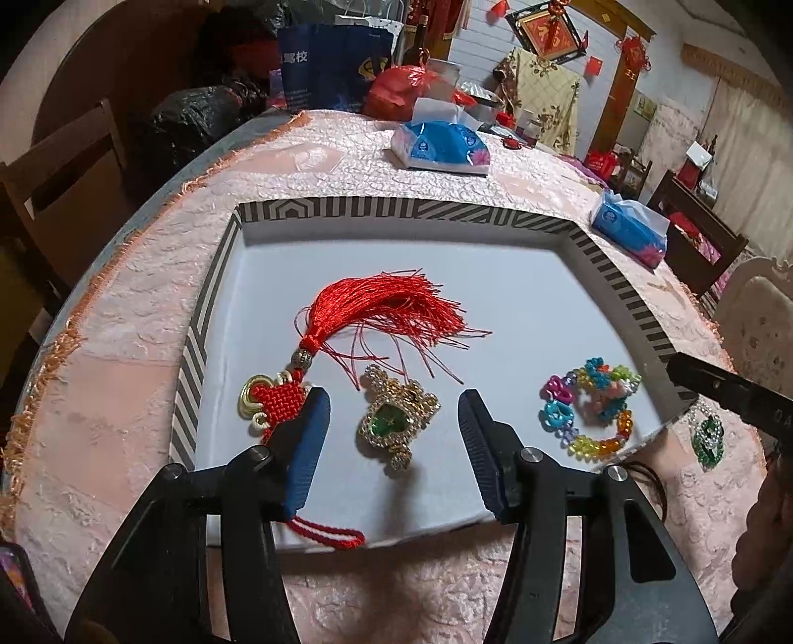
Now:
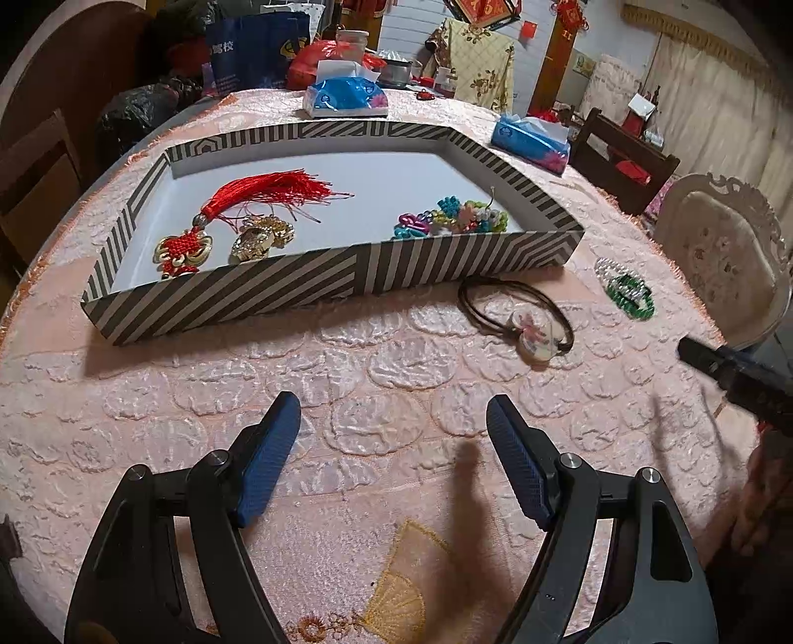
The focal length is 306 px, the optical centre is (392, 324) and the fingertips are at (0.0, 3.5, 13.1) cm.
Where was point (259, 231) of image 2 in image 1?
[399, 412]
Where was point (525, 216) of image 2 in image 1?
[642, 357]
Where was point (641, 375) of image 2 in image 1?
[701, 533]
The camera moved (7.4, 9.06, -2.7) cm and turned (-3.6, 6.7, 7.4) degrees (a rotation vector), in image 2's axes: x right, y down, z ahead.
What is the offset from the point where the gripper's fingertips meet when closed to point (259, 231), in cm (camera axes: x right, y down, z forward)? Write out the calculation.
In image 1: (399, 412)
Lens distortion: too large to triangulate
Estimated depth ≈ 16.9 cm
Right of the camera ≈ -8.2 cm
Down from the camera ≈ -5.7 cm
From the fingertips = (right, down, depth) - fingertips = (-8.2, -5.7, 16.9) - (0.0, 3.5, 13.1) = (-8.2, -9.2, 3.8) cm
If I closed now, would that point be between the fingertips? no
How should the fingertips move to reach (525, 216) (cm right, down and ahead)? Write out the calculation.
In image 1: (642, 357)
Lens distortion: too large to triangulate
Estimated depth ≈ 24.6 cm
Right of the camera ≈ 12.1 cm
Down from the camera ≈ -9.8 cm
From the fingertips = (right, down, depth) - fingertips = (12.1, -9.8, 24.6) - (0.0, 3.5, 13.1) = (12.1, -13.3, 11.5) cm
If I closed now, would that point be between the fingertips? no
